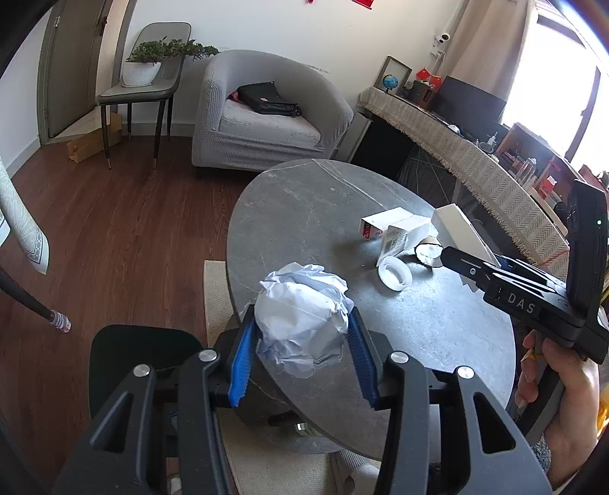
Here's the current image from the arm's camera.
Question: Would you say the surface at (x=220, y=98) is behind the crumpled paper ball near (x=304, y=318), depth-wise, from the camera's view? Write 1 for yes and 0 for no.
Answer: 1

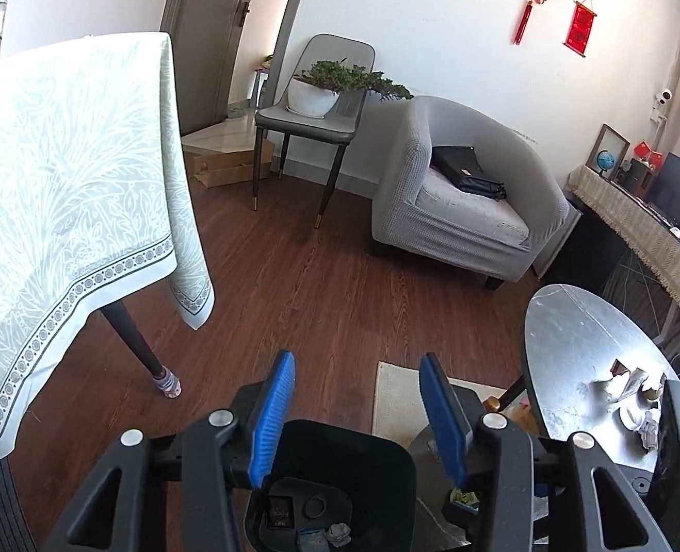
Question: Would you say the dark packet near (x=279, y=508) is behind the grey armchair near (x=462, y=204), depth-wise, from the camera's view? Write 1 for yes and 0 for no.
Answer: 0

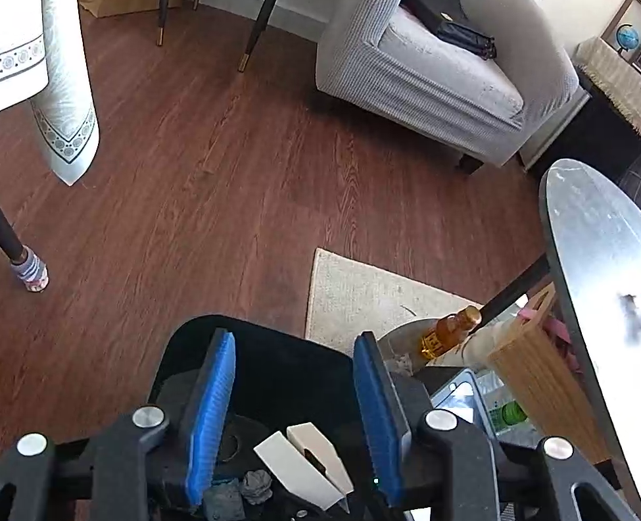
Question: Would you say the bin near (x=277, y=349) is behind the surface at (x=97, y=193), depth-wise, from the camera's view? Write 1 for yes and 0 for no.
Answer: 0

